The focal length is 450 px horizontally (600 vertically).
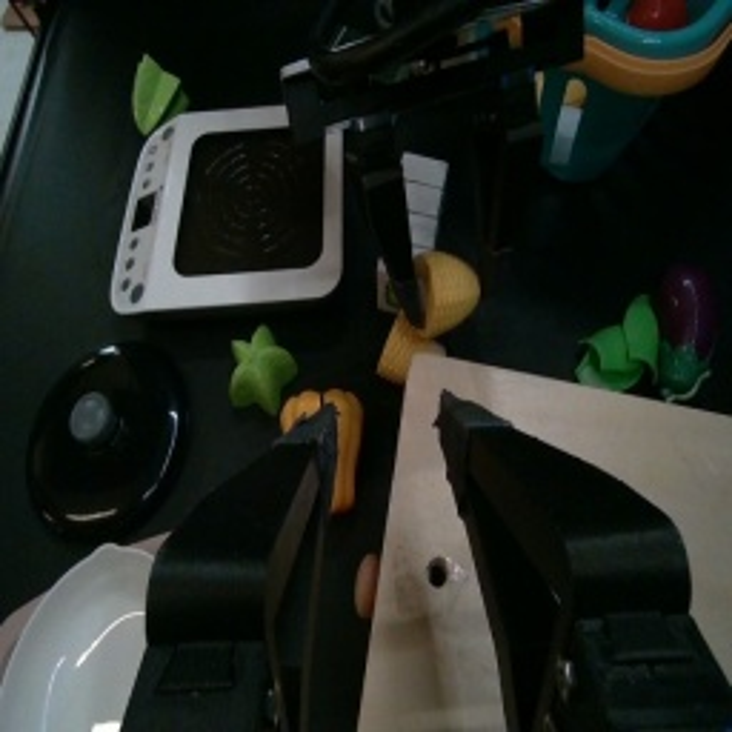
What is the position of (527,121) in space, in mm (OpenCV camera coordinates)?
(67, -77, 188)

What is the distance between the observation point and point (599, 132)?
317 millimetres

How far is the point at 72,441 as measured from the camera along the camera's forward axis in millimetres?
285

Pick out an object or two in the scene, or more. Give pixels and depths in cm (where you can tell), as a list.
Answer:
- black lid (101, 424)
- tan board (644, 476)
- green star (264, 367): 29.1 cm

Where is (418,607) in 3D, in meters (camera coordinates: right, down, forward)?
(0.021, 0.074, 0.182)

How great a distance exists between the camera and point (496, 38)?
0.177m

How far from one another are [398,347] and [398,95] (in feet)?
0.408

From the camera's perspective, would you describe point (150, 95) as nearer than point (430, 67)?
No

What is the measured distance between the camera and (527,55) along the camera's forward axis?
176mm

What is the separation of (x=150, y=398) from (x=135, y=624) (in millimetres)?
104

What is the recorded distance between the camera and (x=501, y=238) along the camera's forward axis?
222mm

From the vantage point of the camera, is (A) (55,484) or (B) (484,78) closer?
(B) (484,78)

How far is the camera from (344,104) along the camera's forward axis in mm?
182

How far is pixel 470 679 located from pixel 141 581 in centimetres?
19.0

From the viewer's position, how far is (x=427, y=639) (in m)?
0.177

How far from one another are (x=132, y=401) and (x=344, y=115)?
0.676 feet

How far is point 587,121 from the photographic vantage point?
313mm
